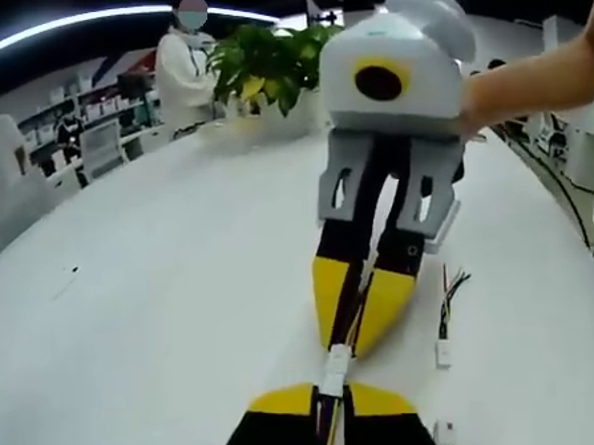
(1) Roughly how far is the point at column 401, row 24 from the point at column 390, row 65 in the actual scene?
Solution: around 2.9 cm
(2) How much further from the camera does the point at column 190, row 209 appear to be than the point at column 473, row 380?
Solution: around 27.0 cm
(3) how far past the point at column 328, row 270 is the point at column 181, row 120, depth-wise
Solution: around 117.3 cm
